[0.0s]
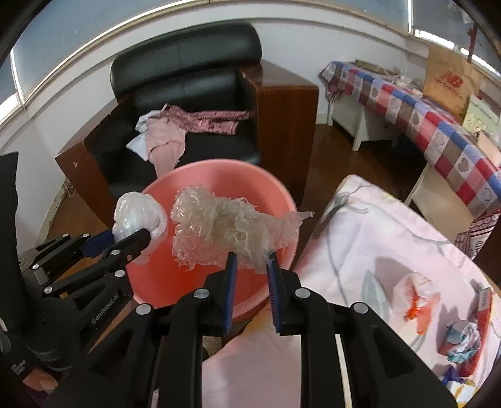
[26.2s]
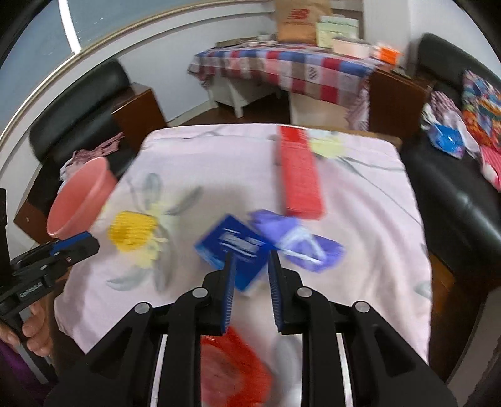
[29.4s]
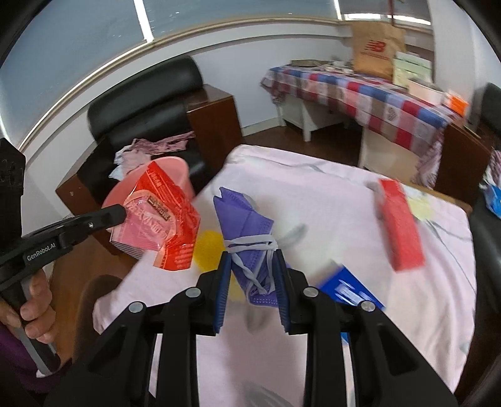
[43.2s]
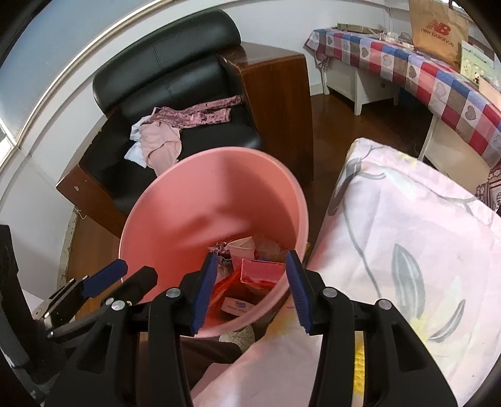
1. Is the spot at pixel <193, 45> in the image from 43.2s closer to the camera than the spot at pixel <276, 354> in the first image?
no
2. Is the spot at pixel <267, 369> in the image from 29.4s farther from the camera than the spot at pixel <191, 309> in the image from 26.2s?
yes
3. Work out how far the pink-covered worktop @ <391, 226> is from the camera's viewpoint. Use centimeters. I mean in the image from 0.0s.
21.4 cm
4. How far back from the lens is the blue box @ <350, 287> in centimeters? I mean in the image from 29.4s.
16.3 cm
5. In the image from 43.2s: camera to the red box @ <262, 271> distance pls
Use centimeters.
17.5 cm
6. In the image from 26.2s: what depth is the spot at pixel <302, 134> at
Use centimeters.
24.6 cm
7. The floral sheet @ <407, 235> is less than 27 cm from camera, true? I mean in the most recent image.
yes
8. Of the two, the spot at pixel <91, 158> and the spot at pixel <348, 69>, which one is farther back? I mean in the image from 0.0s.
the spot at pixel <348, 69>
